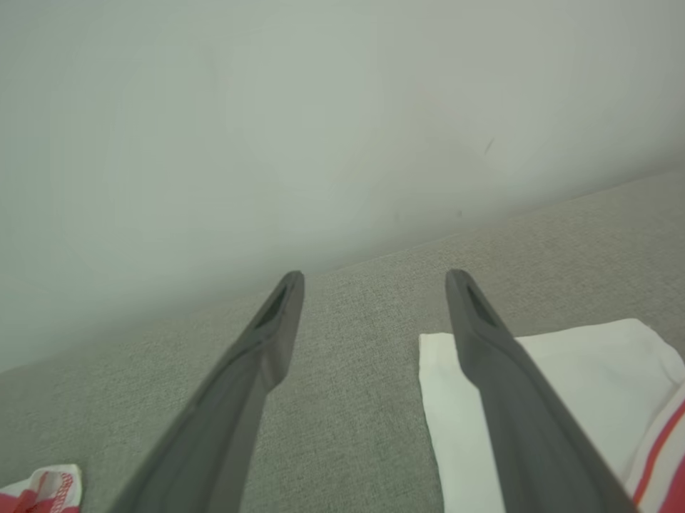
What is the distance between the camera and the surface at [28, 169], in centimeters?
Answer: 31.5
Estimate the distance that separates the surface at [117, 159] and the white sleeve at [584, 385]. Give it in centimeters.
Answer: 40.6
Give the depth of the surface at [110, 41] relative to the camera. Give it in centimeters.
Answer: 27.7
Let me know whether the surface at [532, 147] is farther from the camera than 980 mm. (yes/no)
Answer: No.
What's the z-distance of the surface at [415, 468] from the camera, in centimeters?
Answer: 16.8
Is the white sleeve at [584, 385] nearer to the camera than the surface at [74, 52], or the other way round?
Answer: white sleeve at [584, 385]
